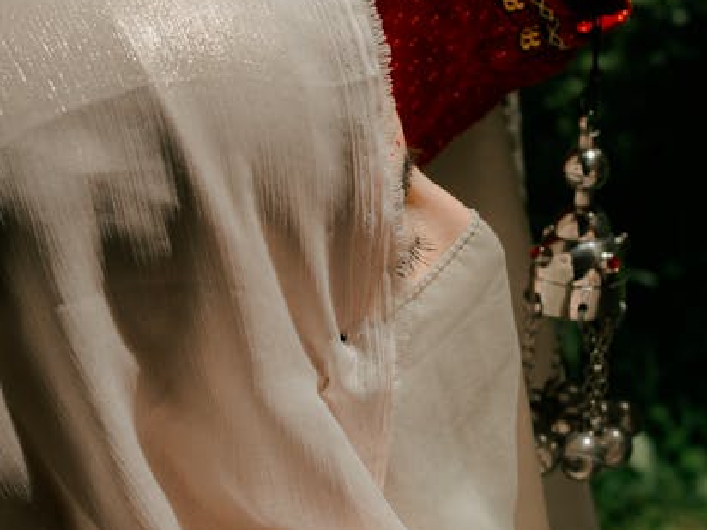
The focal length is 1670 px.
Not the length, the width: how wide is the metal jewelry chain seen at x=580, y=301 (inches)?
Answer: Approximately 1.4 inches.
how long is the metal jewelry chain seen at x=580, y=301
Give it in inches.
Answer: Approximately 6.8 inches.
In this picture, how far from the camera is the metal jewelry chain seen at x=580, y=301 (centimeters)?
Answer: Approximately 64.7 centimeters.
